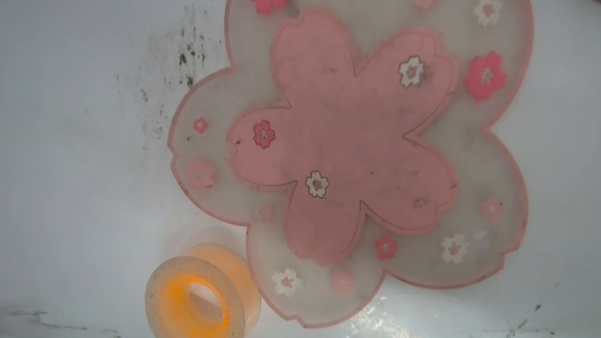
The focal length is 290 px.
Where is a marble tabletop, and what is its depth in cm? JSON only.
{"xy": [40, 152], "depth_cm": 15.9}
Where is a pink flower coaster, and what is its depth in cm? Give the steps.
Pixel: (347, 143)
Edges: (169, 135), (500, 142)
Apparent size = √((500 - 169)² + (142 - 135)²) = 331 px
Actual size ≈ 14.5 cm
Distance = focal length × actual size / apparent size = 290 × 14.5 / 331 = 12.7 cm
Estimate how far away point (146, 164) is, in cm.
14.6
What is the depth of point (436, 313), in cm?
12.8
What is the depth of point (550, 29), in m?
0.104
